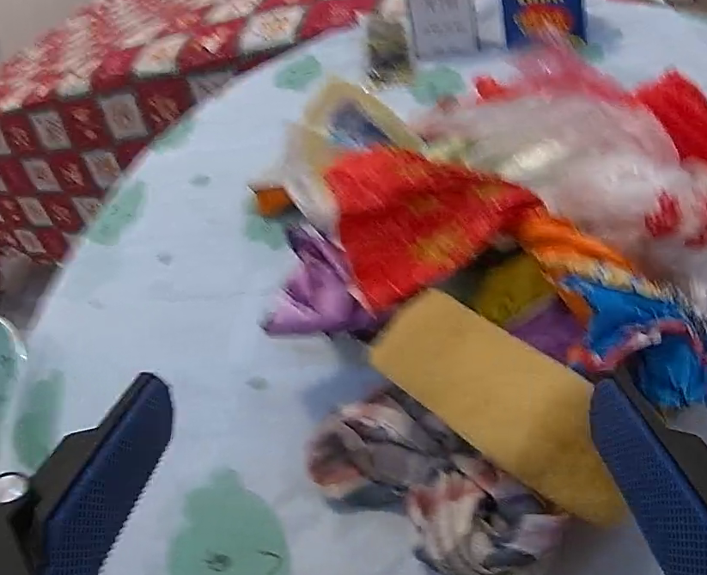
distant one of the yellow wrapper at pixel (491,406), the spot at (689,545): the yellow wrapper at pixel (491,406)
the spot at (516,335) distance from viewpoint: 16.0 cm
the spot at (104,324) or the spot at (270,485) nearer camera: the spot at (270,485)
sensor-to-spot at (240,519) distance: 17.1 cm
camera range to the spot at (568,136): 16.8 cm
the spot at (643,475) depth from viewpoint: 8.0 cm
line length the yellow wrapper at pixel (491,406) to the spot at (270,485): 9.5 cm
